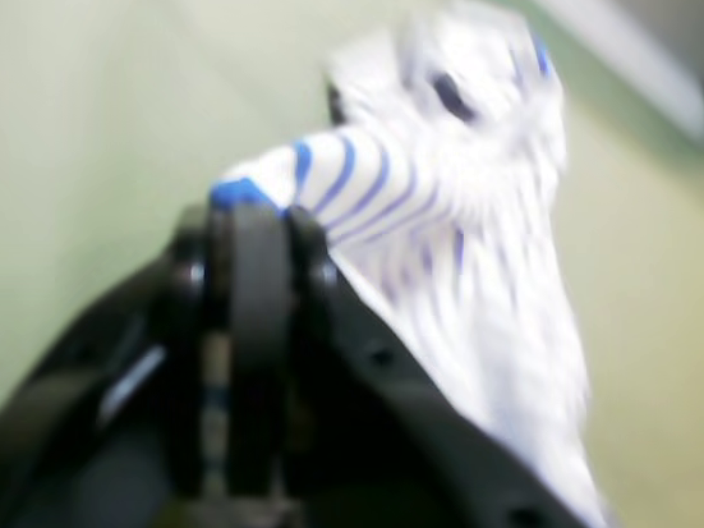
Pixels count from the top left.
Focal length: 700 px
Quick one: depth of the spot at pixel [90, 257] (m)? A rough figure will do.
0.26

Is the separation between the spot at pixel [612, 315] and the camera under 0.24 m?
no

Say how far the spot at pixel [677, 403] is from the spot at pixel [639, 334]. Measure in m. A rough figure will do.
0.05

